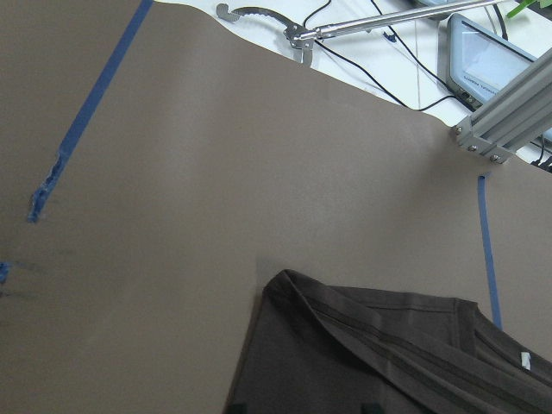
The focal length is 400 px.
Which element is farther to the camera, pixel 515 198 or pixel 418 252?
pixel 515 198

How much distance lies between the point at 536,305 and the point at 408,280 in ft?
0.511

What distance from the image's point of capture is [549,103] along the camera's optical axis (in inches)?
15.65

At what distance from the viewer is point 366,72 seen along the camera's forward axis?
65.1 centimetres

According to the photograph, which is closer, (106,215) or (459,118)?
(106,215)

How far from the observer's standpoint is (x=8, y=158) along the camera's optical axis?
0.919ft

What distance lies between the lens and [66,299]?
25.5cm

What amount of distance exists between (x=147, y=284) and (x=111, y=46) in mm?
220

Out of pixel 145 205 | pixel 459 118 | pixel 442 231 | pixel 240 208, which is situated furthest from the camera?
pixel 459 118

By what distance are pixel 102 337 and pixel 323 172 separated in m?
0.231

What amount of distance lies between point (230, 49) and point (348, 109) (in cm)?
13.9

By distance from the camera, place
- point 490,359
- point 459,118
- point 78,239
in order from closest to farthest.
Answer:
point 78,239, point 490,359, point 459,118

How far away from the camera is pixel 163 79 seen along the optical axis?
36.0cm

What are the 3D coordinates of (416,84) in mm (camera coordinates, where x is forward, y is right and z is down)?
(687, 239, -215)

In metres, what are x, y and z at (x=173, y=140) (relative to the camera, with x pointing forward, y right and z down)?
(0.336, -0.086, -0.058)

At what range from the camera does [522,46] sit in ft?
2.972

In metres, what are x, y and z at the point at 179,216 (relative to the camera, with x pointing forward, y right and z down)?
(0.308, -0.074, 0.005)

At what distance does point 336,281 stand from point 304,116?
0.172 m

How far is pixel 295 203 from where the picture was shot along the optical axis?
1.157 feet

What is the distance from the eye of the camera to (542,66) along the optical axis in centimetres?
37.8

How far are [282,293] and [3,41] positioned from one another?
29.9 cm

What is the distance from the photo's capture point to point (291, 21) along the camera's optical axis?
23.67 inches

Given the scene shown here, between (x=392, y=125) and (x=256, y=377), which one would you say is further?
(x=392, y=125)
